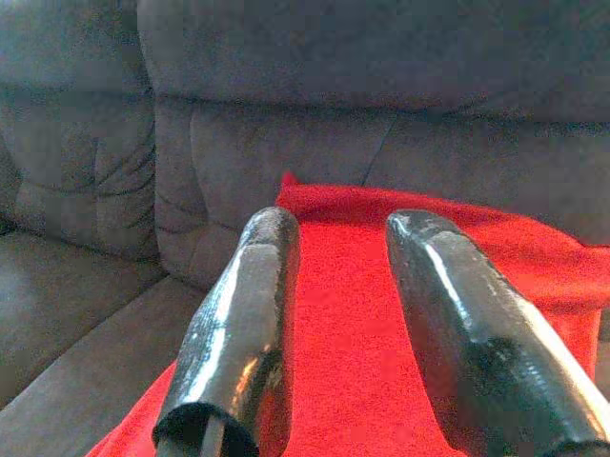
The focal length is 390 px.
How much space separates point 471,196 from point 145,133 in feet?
1.617

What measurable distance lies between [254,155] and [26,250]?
566 mm

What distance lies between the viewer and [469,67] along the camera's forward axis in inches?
13.81

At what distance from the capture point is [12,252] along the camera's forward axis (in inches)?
29.21

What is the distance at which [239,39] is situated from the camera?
1.485 ft

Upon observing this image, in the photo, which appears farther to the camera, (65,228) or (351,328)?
(65,228)

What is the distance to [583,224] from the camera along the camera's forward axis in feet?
1.133

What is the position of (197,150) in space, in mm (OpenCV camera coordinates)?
(-155, -104, 550)

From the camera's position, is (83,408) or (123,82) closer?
(83,408)

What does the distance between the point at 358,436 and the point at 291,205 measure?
0.261 metres

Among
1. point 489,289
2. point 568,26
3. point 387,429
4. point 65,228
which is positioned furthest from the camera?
point 65,228

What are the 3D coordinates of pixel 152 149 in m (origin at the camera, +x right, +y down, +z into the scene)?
(-0.247, -0.118, 0.614)

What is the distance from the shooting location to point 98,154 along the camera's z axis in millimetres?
664

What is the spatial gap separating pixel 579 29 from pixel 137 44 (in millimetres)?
535

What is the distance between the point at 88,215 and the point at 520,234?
713 mm

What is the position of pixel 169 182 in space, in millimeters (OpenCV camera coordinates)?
(-215, -65, 602)

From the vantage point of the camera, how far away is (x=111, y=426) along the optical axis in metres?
0.417

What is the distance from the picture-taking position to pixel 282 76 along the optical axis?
44.7 centimetres

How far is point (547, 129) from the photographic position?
1.152 ft

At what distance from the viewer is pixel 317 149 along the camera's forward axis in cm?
45.2

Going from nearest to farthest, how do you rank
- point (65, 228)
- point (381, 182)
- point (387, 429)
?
point (387, 429) < point (381, 182) < point (65, 228)

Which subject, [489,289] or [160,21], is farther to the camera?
[160,21]

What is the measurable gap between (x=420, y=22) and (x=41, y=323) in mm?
650
